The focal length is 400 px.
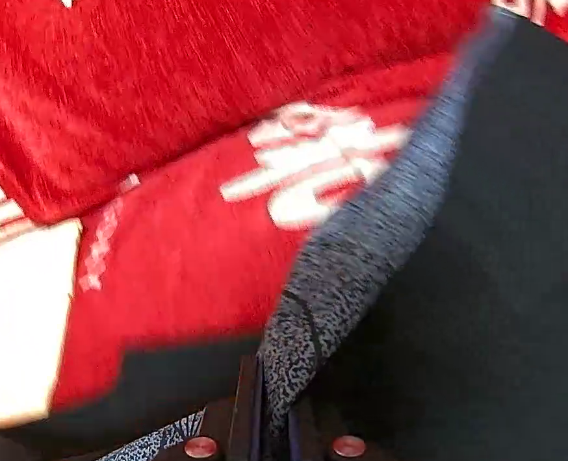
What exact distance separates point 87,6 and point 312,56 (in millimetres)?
241

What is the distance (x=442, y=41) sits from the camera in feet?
1.158

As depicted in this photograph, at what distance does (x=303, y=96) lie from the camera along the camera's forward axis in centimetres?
40.5

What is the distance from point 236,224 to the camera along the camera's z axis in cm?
35.5

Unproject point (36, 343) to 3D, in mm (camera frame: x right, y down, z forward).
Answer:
(-263, 115, 356)

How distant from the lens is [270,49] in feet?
1.198

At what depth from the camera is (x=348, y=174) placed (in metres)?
0.343

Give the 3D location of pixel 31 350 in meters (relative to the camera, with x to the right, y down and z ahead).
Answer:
(-0.268, 0.122, 0.351)

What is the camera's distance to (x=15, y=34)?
0.344 metres

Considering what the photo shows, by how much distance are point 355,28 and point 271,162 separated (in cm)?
16.1

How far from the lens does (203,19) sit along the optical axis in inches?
13.60

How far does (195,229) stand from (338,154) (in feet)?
0.496

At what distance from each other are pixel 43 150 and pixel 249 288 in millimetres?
344

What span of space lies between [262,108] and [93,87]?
0.186 m

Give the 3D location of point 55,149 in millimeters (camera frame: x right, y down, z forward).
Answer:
(-283, -108, 439)

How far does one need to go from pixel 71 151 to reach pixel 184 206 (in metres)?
0.175

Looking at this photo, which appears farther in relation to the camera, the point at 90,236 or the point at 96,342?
the point at 90,236

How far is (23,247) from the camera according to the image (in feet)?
1.611

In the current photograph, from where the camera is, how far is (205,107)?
406 mm

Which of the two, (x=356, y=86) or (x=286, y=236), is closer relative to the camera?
(x=286, y=236)
